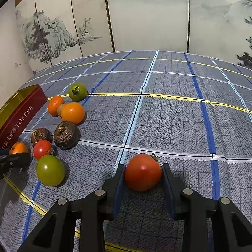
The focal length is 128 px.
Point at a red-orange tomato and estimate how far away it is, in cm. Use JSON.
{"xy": [142, 172], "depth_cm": 9.9}
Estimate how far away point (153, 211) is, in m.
0.10
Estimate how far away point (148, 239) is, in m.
0.08
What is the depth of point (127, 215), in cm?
10.0
